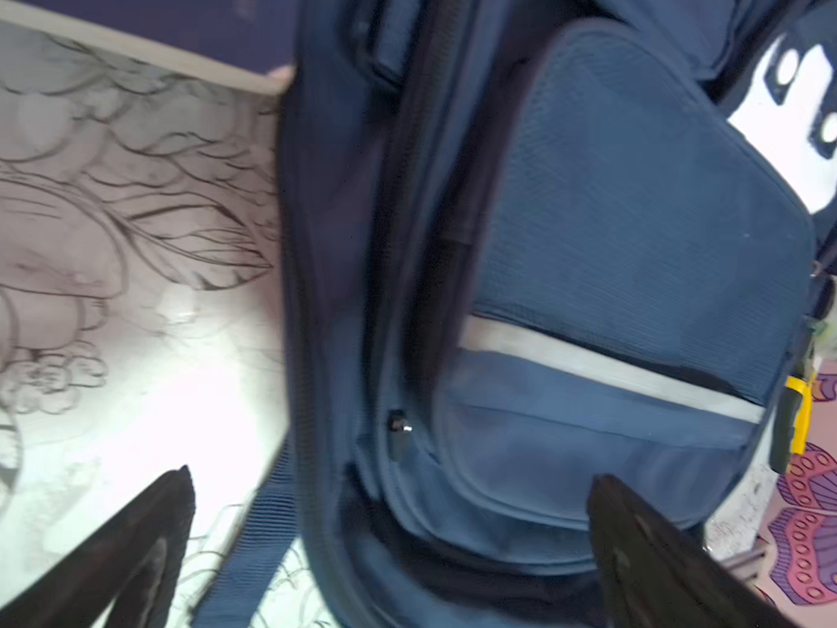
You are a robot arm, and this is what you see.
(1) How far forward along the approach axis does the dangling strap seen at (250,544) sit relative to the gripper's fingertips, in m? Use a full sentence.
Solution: Along where the gripper points, the separation between its tips and the dangling strap seen at (250,544) is 0.036 m.
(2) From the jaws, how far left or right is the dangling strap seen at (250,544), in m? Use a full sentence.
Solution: To line the gripper up with the dangling strap seen at (250,544), it needs to move 0.053 m left.
